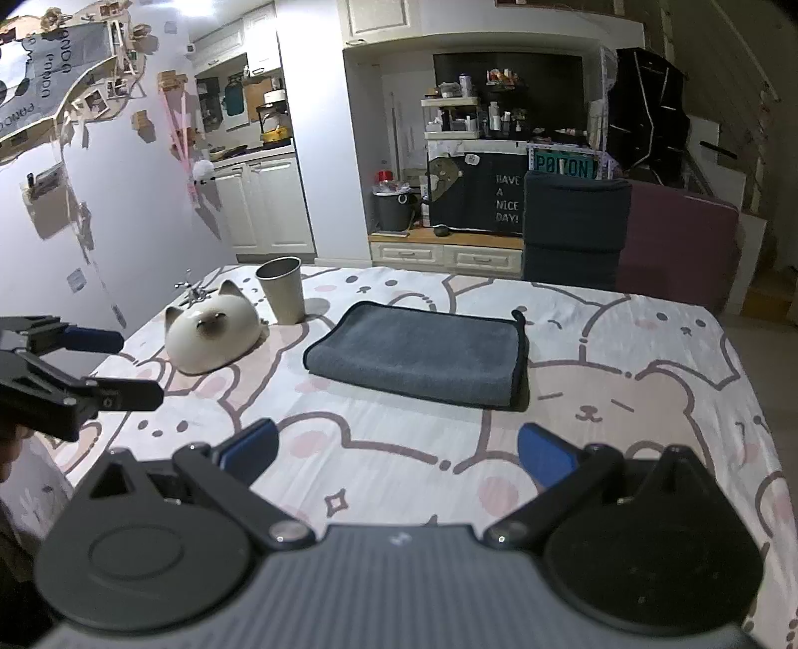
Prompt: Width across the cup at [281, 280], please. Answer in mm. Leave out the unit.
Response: 67

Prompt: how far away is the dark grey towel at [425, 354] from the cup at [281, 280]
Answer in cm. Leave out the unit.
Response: 26.9

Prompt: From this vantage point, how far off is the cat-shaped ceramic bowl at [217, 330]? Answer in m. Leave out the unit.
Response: 0.544

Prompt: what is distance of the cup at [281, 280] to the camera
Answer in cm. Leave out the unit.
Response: 59.0

